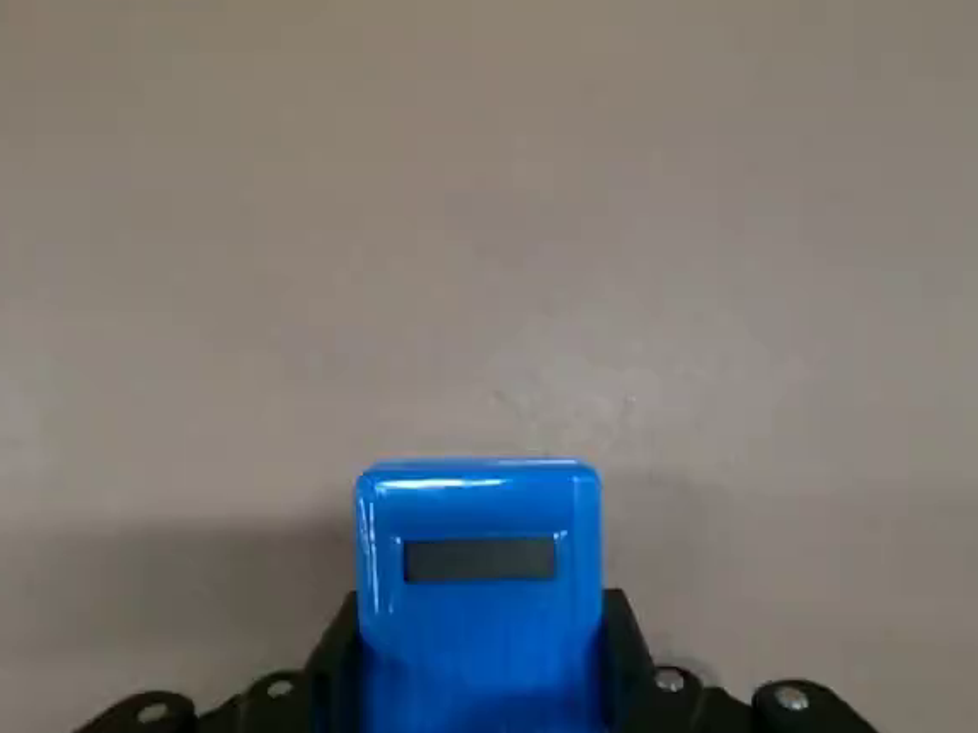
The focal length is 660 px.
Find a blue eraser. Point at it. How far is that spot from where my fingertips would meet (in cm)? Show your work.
Where the fingertips would meet: pixel (492, 614), depth ~ 15.6 cm
Blue eraser: pixel (476, 559), depth ~ 13.0 cm
Ahead = object depth - fingertip depth = 13.0 - 15.6 = -2.6 cm
Right of the fingertips ~ -0.2 cm
Down from the fingertips ~ -2.0 cm
Total distance = sqrt(ahead**2 + right**2 + down**2) = sqrt((-2.6)**2 + (-0.2)**2 + (-2.0)**2) = 3.3 cm
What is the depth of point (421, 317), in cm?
19.5
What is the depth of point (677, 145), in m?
0.209
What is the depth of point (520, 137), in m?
0.206
